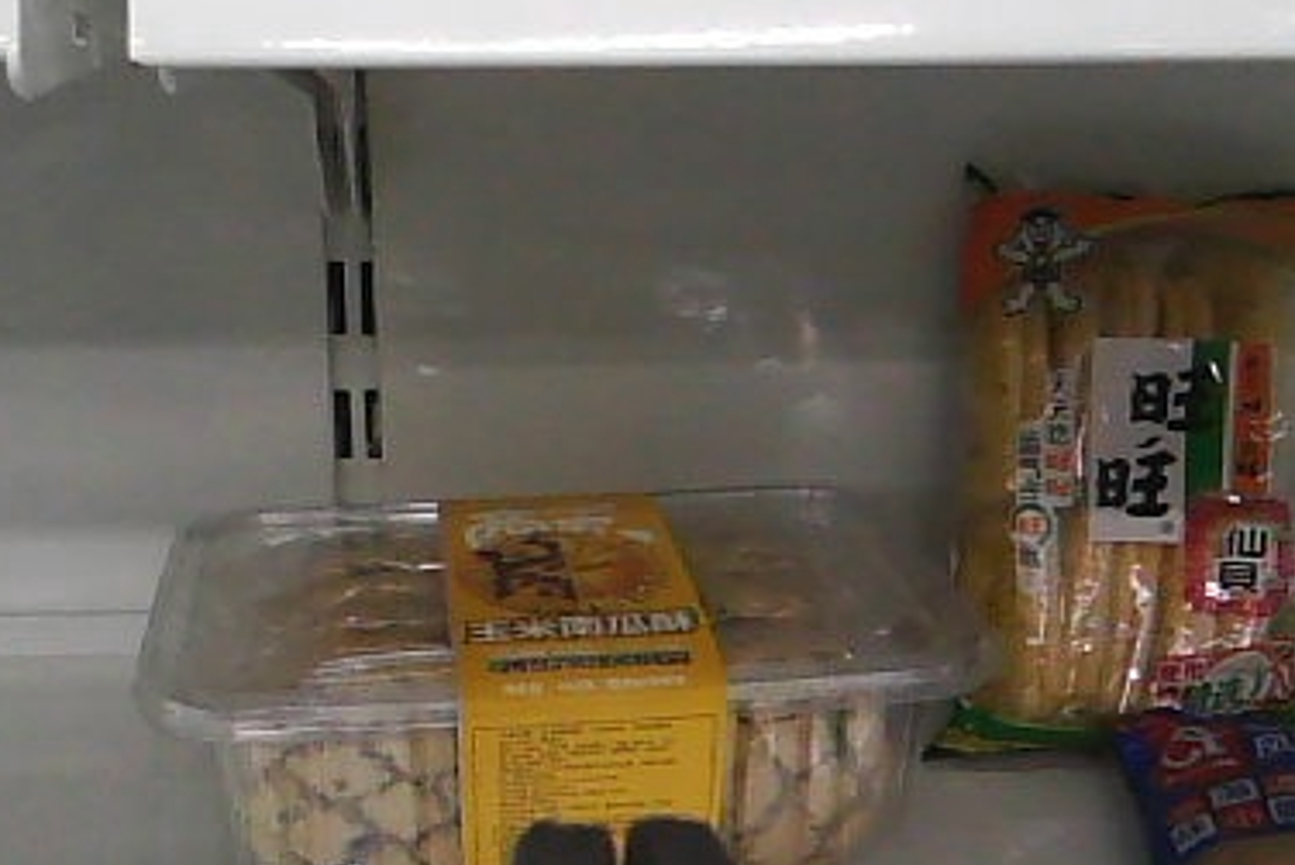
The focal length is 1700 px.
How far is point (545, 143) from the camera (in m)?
0.61
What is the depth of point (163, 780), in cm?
58.7
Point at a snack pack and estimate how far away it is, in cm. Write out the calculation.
Position in the image: (1124, 515)
Edges: (1126, 711), (1153, 198)
Size in pixels = √((1153 - 1126)² + (711 - 198)²) = 514 px
Real size ≈ 17.8 cm
Depth = focal length × real size / size in pixels = 1700 × 17.8 / 514 = 58.9 cm
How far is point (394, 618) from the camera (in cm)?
48.9
